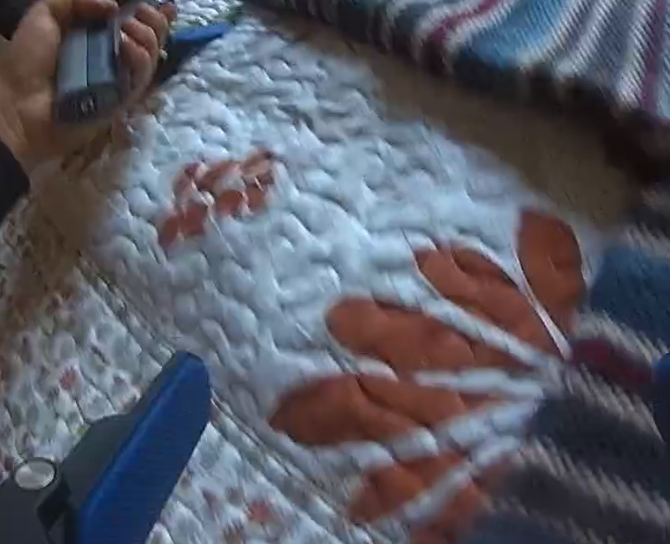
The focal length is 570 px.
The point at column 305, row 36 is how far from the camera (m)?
Roughly 0.391 m
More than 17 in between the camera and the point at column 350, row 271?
No
